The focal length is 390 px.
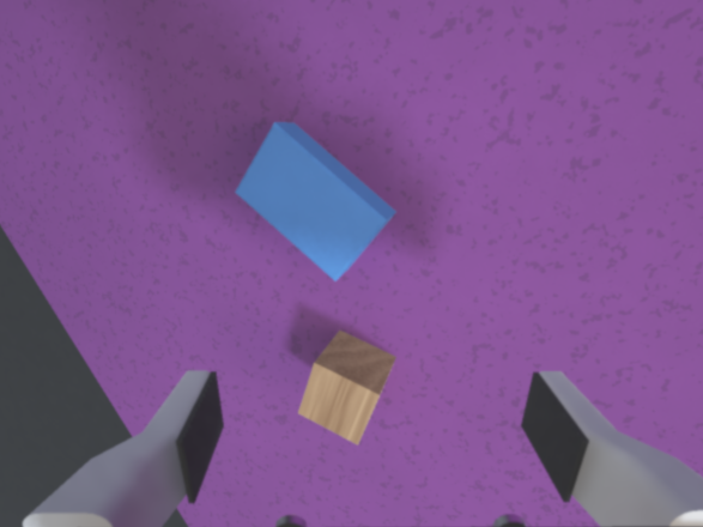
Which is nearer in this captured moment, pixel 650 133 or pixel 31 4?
pixel 650 133

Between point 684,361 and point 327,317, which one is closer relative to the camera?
point 684,361

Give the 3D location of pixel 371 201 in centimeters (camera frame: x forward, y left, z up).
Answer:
(16.8, -0.9, 2.6)

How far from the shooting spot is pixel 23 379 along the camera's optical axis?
195.9 centimetres

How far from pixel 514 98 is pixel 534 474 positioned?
0.587 feet

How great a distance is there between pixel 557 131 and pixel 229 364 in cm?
21.5

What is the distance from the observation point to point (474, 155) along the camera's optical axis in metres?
0.16

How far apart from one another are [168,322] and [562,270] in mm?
228

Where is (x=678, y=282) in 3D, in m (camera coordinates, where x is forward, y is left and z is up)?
(0.152, -0.125, -0.007)

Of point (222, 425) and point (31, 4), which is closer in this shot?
point (222, 425)

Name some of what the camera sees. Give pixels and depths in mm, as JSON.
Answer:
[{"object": "block", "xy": [313, 199], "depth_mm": 170}]

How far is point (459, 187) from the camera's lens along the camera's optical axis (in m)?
0.17

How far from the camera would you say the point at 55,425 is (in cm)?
199.7

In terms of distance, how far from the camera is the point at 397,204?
0.18 metres

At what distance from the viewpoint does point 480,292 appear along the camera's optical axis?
0.586 ft

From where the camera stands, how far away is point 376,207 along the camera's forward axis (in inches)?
6.55

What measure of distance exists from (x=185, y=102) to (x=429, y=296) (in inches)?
6.12

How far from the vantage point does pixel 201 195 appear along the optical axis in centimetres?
21.3
